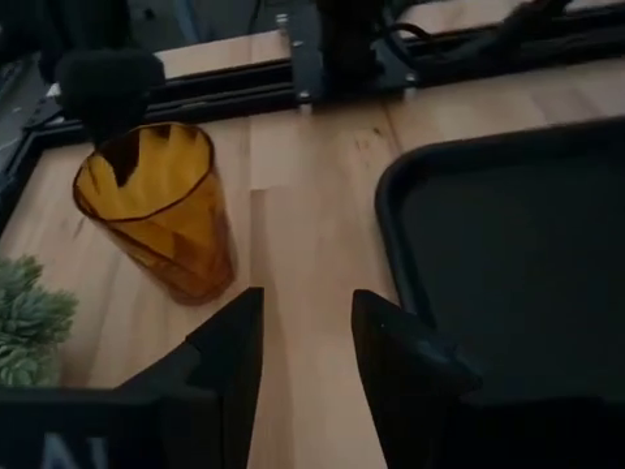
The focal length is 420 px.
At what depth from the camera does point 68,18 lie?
243mm

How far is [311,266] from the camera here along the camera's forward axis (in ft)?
1.068

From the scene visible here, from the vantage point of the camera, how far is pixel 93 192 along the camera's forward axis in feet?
0.848

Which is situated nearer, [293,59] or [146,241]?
[146,241]

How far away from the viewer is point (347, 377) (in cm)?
27.0

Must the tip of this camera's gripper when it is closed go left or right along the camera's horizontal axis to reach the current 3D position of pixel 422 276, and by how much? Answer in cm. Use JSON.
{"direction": "right", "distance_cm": 7.6}

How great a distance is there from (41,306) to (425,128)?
0.349 meters

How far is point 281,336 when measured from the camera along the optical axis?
0.955ft

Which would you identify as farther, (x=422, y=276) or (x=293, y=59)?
(x=293, y=59)

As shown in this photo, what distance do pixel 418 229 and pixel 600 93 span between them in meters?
0.242

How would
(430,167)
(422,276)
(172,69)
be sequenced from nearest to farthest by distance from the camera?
(422,276) → (430,167) → (172,69)

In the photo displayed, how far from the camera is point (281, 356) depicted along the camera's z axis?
0.926 feet

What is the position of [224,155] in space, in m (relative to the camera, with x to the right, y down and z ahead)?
(-0.089, -0.079, 0.420)

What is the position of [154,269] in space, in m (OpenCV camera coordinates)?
(-0.105, 0.023, 0.272)

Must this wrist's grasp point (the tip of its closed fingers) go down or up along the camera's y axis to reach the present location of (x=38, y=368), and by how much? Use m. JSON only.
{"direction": "down", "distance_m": 0.051}

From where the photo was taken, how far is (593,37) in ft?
1.449

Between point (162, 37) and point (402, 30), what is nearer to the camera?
point (402, 30)

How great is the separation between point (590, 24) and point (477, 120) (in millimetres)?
177

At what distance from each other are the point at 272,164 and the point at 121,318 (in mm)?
193

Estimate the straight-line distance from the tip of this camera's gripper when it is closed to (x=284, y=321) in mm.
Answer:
194

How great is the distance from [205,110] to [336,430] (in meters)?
0.347

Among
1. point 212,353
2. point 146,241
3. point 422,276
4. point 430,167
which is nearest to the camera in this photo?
point 212,353

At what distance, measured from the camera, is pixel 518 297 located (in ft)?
0.950

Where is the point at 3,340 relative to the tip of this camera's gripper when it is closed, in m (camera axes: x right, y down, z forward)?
(-0.157, 0.034, 0.089)

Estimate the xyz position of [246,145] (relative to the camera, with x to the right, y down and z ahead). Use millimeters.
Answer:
(-68, -91, 427)

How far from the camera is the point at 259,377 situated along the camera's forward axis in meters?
0.095

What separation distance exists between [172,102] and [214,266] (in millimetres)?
261
